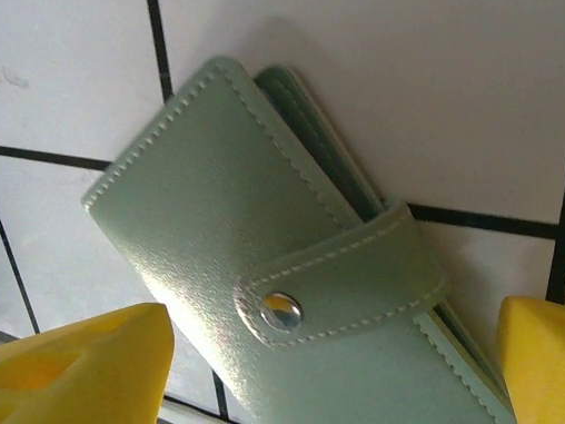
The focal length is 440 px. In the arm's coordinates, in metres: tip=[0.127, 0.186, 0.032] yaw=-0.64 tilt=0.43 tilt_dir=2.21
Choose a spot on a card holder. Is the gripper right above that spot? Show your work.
Card holder: pixel (245, 246)
Spot straight below the gripper: (339, 311)
Offset right in the picture: about -0.024 m
Offset up in the picture: about 0.011 m
Picture right, in the arm's axes = (cos(yaw), sin(yaw)) = (cos(-0.64), sin(-0.64)) = (0.802, -0.597)
Picture up, in the arm's axes = (-sin(yaw), cos(yaw)) = (0.597, 0.802)
Move = offset right * picture right + offset up * picture up = -0.024 * (0.802, -0.597) + 0.011 * (0.597, 0.802) = (-0.013, 0.023) m
Target = tip + move = (0.127, 0.186) + (-0.013, 0.023) = (0.114, 0.209) m
Distance to move = sqrt((-0.013)^2 + 0.023^2) = 0.026 m
Lined up (within 0.02 m)? 0.026 >= 0.02, so no
